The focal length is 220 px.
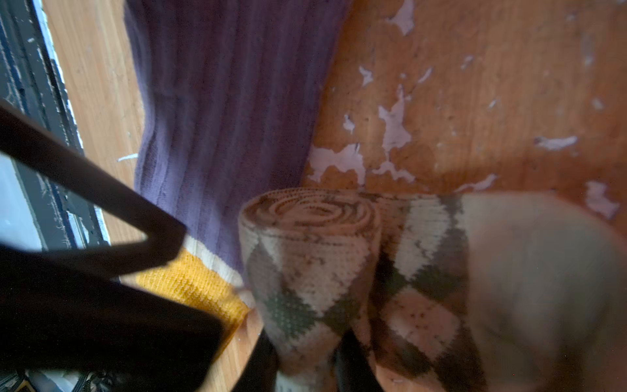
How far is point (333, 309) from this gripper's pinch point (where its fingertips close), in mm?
39

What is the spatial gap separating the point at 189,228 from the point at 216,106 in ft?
0.210

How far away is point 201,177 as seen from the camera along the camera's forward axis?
0.352 ft

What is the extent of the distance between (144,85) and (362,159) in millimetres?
104

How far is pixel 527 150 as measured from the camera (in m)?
0.068

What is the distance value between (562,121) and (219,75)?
0.377 feet

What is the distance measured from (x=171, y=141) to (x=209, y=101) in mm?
33

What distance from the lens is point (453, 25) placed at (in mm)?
67

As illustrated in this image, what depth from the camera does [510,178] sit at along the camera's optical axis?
7.2 cm

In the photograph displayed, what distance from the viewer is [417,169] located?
0.265ft

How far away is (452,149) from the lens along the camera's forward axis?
0.247 ft

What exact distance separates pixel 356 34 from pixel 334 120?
0.028 m

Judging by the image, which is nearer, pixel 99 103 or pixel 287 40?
pixel 287 40

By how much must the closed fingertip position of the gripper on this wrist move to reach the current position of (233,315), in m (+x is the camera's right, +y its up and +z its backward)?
(-0.041, -0.017, -0.032)

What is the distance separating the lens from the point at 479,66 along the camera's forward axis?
6.7cm

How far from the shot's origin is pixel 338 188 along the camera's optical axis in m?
0.094

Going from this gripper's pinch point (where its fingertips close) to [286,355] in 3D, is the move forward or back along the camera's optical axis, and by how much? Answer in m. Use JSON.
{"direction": "back", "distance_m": 0.030}

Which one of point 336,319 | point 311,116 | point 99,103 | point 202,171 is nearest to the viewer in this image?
point 336,319

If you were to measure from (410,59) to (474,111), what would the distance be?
0.026 m

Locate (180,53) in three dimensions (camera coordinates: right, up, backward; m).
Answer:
(-0.051, 0.052, -0.089)

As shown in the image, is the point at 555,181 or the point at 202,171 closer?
the point at 555,181

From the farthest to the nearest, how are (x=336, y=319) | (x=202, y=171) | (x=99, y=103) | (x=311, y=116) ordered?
(x=99, y=103), (x=202, y=171), (x=311, y=116), (x=336, y=319)

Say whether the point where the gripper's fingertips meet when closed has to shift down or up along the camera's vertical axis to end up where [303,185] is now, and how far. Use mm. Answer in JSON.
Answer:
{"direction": "up", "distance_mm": 53}

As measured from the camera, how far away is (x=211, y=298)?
0.424 ft

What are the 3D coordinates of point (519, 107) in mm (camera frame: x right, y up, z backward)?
(64, 24, -66)

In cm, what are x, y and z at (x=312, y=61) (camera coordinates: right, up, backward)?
(0.2, 4.1, -7.5)
